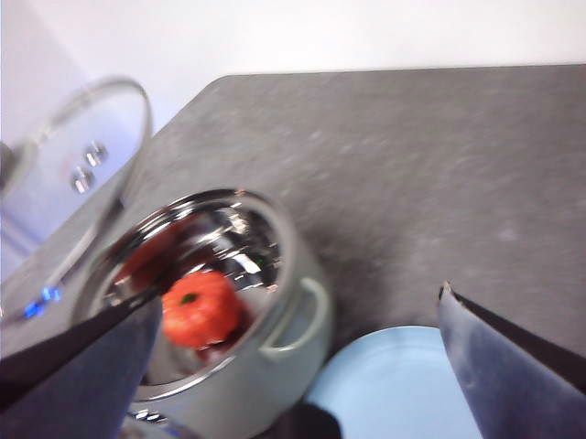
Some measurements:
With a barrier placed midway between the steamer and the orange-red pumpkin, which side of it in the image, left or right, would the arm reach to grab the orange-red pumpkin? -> left
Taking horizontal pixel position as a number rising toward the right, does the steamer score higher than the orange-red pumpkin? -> yes
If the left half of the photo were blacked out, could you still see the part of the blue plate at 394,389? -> yes
